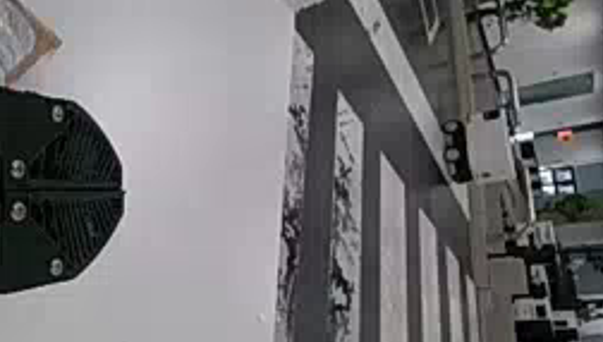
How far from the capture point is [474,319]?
5909 mm

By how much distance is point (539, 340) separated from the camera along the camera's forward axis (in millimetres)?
8420

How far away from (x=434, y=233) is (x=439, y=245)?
196 millimetres

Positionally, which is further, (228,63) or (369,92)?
(369,92)

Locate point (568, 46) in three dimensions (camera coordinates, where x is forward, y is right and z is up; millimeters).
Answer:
(11559, 5796, 2706)

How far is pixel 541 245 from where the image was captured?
8762 millimetres

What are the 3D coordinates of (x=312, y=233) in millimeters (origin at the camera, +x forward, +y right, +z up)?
(2445, 47, -294)

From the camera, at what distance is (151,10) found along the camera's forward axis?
46.5 centimetres

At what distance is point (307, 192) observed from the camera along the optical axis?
8.146 ft

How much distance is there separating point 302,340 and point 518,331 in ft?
24.692

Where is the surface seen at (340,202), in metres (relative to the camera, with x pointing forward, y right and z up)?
(2.843, 0.211, -0.172)

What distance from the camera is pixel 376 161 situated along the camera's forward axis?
3.530m

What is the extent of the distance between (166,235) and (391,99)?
3855mm

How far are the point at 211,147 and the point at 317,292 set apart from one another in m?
1.981

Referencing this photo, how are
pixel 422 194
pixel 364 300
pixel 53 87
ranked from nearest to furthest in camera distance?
pixel 53 87, pixel 364 300, pixel 422 194

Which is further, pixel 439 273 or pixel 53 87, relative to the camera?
pixel 439 273

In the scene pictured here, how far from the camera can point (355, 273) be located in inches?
111.77

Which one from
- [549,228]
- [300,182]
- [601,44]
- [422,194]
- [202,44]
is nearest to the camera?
[202,44]

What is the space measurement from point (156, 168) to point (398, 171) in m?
3.660

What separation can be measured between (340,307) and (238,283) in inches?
86.47

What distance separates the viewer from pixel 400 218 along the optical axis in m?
3.823

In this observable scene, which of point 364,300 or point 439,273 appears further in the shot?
point 439,273

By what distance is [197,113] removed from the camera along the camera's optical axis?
0.498m
